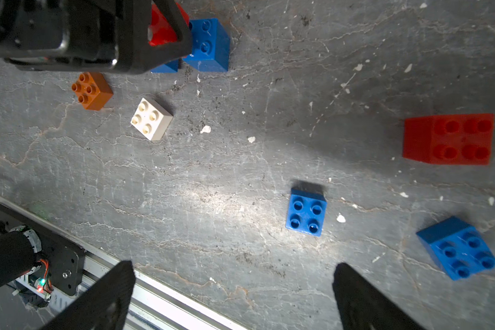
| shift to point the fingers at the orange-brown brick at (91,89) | 16.7 cm left, then 4.6 cm up |
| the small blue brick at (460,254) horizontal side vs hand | right |
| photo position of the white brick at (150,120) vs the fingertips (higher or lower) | higher |
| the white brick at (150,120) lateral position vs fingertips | 9.3 cm left |
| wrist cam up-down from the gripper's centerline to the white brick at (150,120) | 2.1 cm up |
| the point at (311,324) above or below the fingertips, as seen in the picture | below |
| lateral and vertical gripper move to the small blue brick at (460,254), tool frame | 17.3 cm right, then 4.7 cm down |
